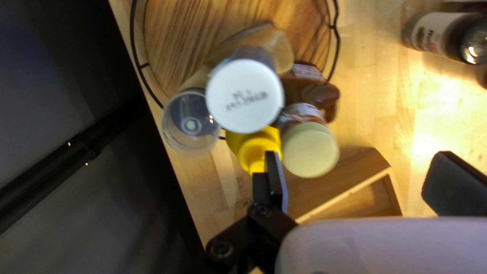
Ranking the yellow bottle at (x=249, y=146) and the white cap at (x=244, y=87) by depth, the farther comes out as the yellow bottle.
